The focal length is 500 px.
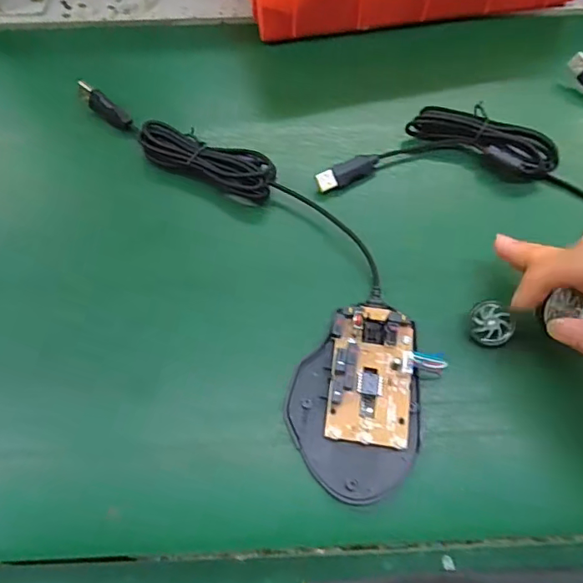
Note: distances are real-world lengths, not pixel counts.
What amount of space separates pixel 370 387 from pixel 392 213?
0.129m

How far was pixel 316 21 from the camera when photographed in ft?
1.299

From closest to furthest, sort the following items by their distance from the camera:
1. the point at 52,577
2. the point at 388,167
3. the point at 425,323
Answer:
the point at 52,577, the point at 425,323, the point at 388,167

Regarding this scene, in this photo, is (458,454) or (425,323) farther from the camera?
(425,323)

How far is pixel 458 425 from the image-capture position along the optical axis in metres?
0.280

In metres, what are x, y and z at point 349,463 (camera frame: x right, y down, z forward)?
(0.031, 0.092, 0.271)

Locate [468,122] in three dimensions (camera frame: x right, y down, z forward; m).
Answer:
(0.124, -0.119, 0.353)

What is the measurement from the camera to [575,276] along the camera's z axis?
0.237 metres

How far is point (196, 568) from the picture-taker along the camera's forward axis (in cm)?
25.0

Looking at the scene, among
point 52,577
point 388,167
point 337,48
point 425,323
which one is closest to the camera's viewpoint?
point 52,577

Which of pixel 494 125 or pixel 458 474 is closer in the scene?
pixel 458 474

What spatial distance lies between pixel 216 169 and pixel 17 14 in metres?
0.244

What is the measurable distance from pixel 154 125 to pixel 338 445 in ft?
0.805

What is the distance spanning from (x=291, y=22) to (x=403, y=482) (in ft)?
1.116

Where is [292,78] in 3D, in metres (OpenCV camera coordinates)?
(0.001, -0.182, 0.429)

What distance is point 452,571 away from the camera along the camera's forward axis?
0.811ft

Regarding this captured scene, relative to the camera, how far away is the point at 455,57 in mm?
443

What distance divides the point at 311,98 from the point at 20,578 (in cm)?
39.3

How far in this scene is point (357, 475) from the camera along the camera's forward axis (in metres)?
0.268

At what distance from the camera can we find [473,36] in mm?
437

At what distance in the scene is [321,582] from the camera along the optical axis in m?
0.246

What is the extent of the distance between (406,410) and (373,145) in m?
0.194

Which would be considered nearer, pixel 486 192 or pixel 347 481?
pixel 347 481
